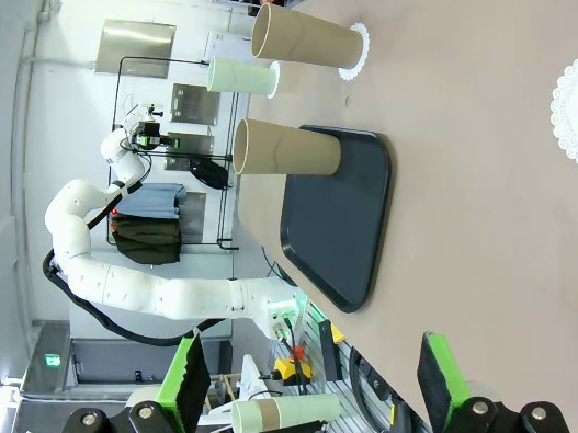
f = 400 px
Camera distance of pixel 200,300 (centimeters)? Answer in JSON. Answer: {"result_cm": 99.3}
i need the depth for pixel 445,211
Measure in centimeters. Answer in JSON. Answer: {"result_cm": 40.7}
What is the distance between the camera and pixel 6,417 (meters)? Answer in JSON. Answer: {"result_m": 2.660}
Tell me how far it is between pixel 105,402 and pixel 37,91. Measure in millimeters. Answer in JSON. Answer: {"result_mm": 3387}
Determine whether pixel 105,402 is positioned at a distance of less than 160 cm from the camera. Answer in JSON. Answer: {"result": false}
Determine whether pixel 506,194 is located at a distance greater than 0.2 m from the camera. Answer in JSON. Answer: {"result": true}
